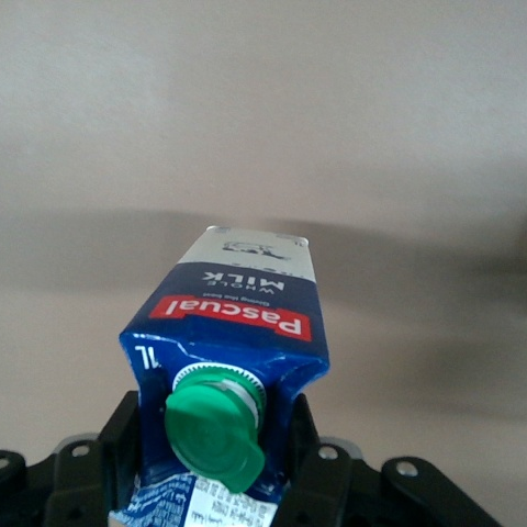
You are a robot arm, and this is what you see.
What's the actual width across the green cap @ 214,411 (cm)? Just the number. -> 2.9
distance camera the green cap @ 214,411
Answer in cm. Just the number. -> 12.6
